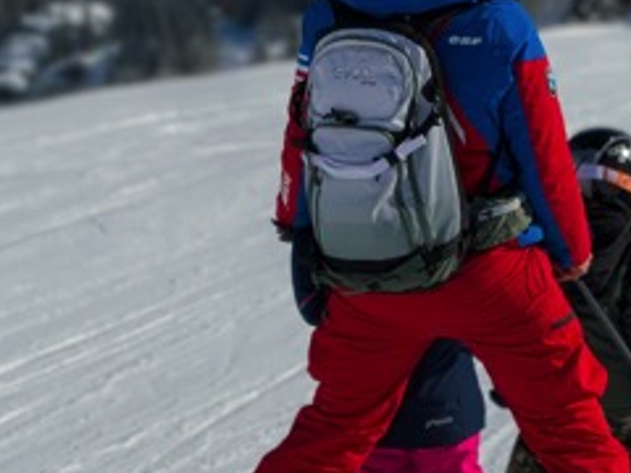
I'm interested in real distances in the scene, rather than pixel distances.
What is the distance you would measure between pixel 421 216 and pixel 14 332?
14.4ft

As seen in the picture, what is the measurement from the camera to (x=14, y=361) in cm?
646

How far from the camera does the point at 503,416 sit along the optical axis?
5511mm

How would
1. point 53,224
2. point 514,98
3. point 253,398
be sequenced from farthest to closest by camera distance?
point 53,224, point 253,398, point 514,98

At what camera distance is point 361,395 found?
319 cm

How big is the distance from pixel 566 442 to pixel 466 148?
65 centimetres

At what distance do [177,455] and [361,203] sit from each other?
8.28 feet

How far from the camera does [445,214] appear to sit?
9.43 ft

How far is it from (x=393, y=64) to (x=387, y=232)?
319 mm

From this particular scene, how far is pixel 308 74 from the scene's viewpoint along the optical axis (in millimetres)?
3005

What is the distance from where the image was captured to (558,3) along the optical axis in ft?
189

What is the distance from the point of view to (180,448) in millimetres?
5294

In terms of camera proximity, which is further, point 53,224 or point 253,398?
point 53,224

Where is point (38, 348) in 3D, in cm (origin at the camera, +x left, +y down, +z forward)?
(122, 49, 667)

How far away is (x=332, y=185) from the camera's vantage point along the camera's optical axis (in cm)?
293

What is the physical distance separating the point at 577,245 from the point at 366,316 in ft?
1.49

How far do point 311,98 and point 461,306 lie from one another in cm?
51

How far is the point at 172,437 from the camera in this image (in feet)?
17.7

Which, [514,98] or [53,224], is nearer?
[514,98]

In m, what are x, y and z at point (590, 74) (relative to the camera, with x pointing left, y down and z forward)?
(-2.77, -1.63, 15.06)

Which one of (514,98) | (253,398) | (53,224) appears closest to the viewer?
(514,98)

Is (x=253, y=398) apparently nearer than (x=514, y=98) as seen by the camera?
No

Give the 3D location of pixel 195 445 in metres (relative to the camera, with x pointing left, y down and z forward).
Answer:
(0.42, 0.74, 5.33)
